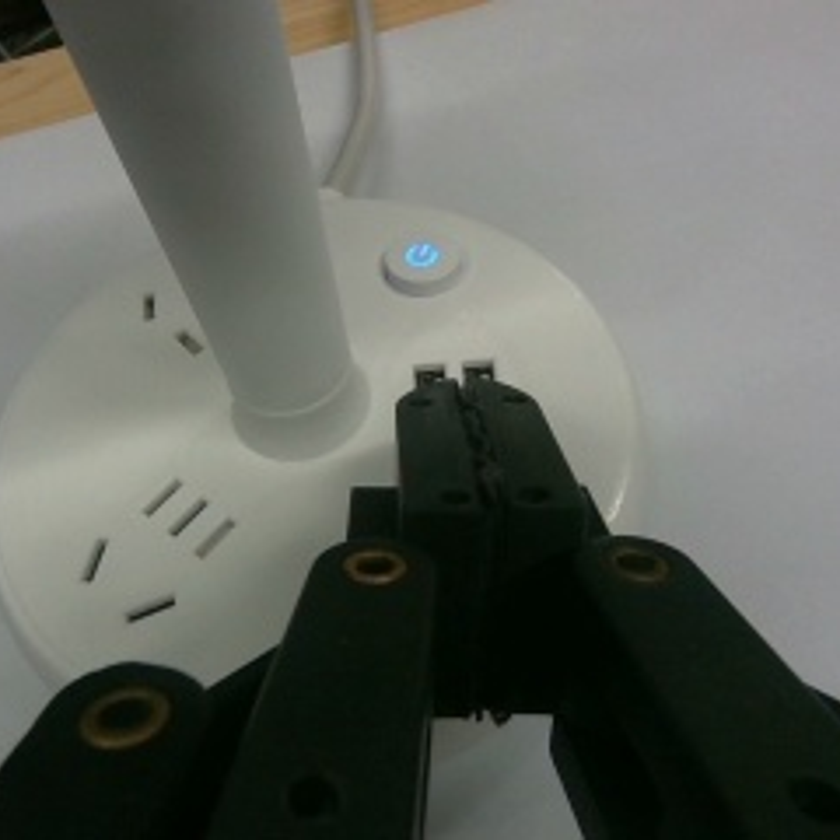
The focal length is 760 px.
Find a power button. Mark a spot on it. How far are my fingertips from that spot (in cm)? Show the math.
Where the fingertips would meet: pixel (453, 470), depth ≈ 11.4 cm
Power button: pixel (421, 257), depth ≈ 15.0 cm
Forward = object depth - fingertip depth = 15.0 - 11.4 = 3.6 cm
Right of the fingertips ≈ -0.3 cm
Down from the fingertips ≈ -4.0 cm
Distance = √(forward² + right² + down²) = √(3.6² + (-0.3)² + (-4.0)²) = 5.4 cm
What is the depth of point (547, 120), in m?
0.225
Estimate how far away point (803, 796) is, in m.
0.048
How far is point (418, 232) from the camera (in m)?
0.156
